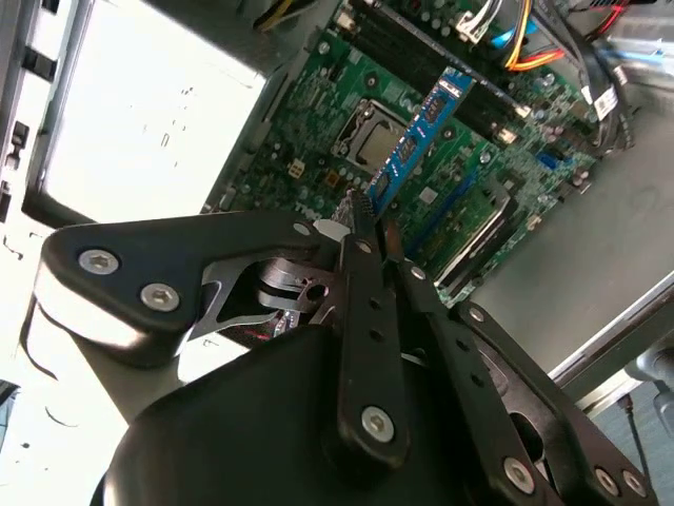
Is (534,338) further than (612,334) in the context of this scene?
Yes

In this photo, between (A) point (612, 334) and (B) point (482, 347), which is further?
(A) point (612, 334)

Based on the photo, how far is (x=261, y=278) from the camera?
114mm

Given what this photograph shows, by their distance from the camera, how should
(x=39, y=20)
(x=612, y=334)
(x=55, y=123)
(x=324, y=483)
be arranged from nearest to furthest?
(x=324, y=483) < (x=39, y=20) < (x=55, y=123) < (x=612, y=334)

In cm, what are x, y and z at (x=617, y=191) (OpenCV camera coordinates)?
(21.5, -4.5, 31.6)

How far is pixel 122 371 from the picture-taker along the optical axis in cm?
7.2

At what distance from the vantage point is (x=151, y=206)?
0.724ft

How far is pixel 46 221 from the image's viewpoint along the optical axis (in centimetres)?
21.8

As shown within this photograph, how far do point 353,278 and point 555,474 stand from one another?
0.199ft

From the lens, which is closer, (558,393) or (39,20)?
(558,393)

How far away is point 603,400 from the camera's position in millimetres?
500

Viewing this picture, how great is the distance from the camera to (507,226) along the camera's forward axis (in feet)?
1.21

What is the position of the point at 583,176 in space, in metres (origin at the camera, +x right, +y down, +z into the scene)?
(0.205, -0.060, 0.342)

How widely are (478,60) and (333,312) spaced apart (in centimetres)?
27.6

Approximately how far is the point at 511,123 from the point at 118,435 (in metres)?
0.33

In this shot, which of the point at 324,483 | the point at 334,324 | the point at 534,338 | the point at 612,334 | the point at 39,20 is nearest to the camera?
the point at 324,483

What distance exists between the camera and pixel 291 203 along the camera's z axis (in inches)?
14.63

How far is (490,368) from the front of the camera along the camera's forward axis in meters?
0.11

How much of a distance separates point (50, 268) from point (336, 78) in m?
0.29

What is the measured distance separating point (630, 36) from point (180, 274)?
27.9 cm

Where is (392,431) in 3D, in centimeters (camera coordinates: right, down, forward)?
(0.9, 2.9, 6.7)

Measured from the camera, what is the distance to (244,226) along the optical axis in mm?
106

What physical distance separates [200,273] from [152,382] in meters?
0.02
